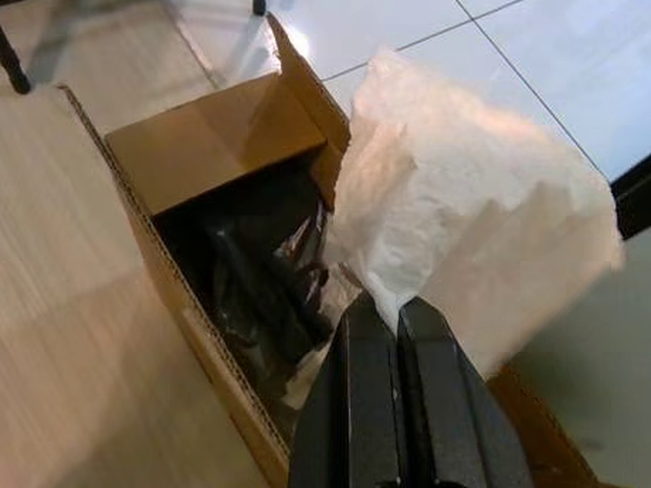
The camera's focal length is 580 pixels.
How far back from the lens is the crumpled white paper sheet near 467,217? 107 mm
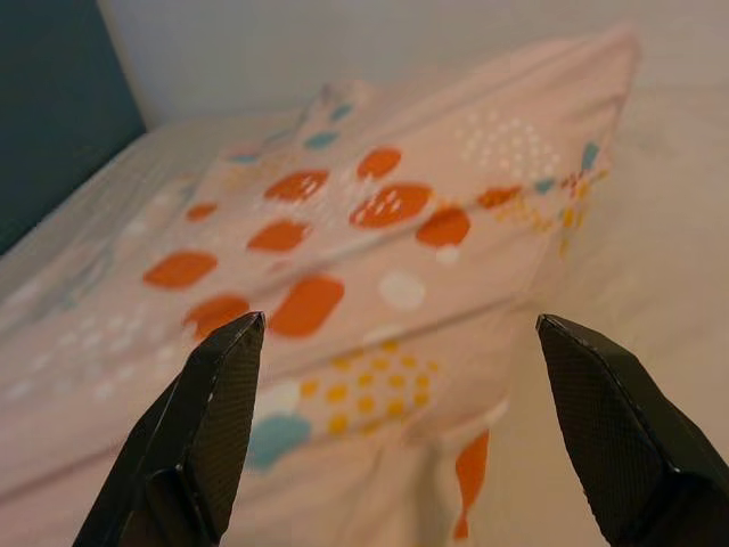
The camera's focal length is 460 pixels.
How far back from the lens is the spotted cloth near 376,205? 248 mm
